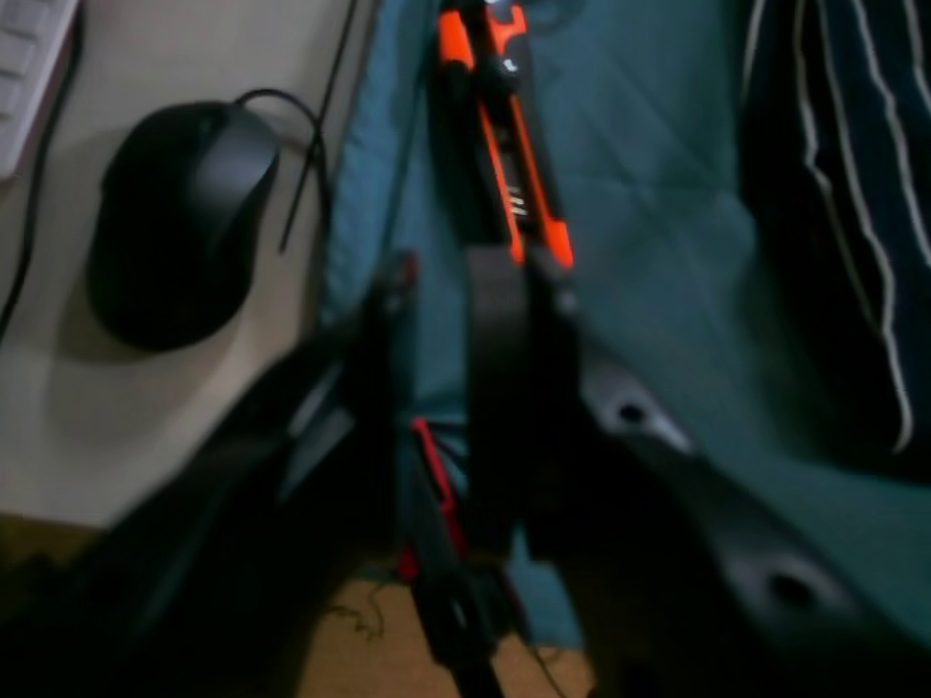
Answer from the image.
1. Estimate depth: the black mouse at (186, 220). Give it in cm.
27.3cm.
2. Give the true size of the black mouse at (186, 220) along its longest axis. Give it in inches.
4.1in.
